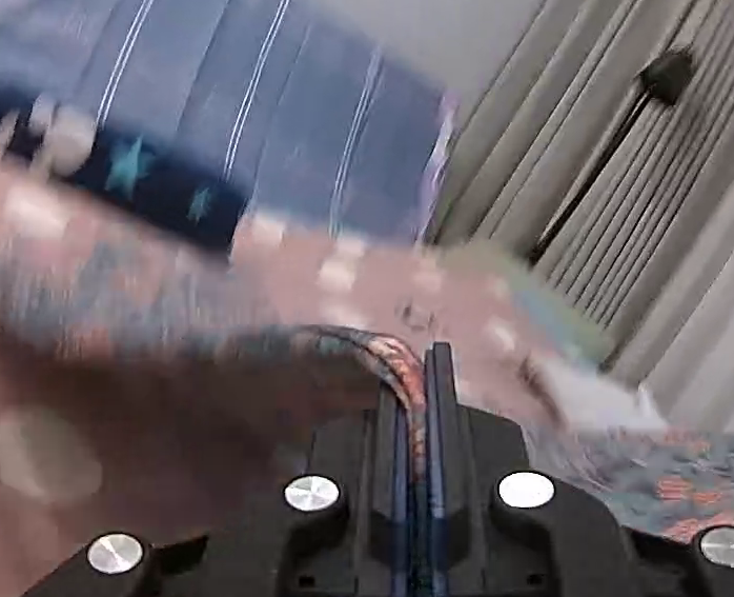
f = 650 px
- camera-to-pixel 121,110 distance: 1.17 m.
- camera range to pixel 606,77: 1.78 m.
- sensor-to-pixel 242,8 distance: 1.36 m.
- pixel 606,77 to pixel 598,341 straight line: 0.85 m.
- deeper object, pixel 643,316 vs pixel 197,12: Pixel 643,316.
